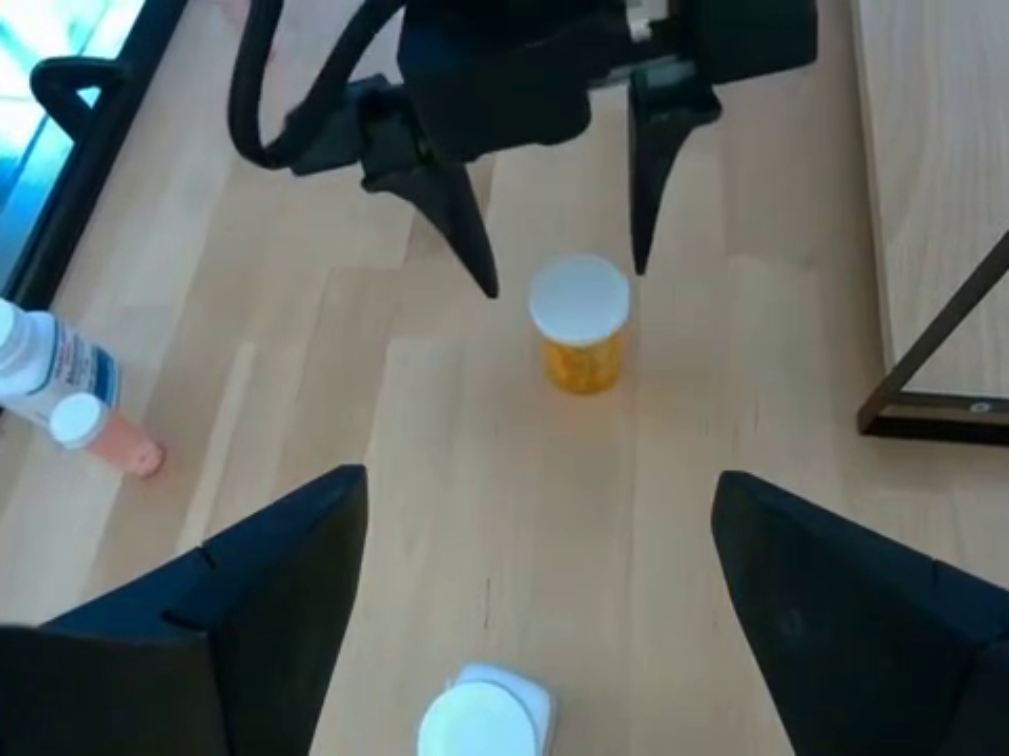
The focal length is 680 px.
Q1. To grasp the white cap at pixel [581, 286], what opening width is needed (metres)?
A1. Approximately 0.044 m.

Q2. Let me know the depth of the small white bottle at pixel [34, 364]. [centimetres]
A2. It's roughly 34.8 cm from the lens.

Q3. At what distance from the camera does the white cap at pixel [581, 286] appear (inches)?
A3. It's 12.2 in away.

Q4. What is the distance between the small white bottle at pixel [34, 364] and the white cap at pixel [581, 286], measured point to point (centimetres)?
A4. It's about 28.0 cm.

